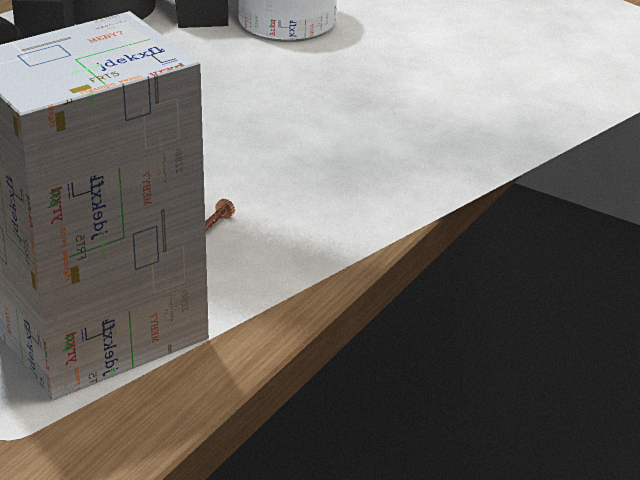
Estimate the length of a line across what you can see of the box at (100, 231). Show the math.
Physical span ≈ 18.0 cm
Edge pixels: (95, 20), (105, 379)
Span in the image = √((105 - 95)² + (379 - 20)²) = 359 px
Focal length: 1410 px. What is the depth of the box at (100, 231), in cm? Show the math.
Depth = focal length × physical span / span in the image = 1410 × 18.0 / 359 = 70.7 cm
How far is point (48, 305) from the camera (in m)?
0.67
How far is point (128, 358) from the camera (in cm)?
71.8
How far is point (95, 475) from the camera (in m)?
0.66
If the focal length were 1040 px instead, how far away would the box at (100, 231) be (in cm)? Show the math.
Depth = focal length × physical span / span in the image = 1040 × 18.0 / 359 = 52.1 cm
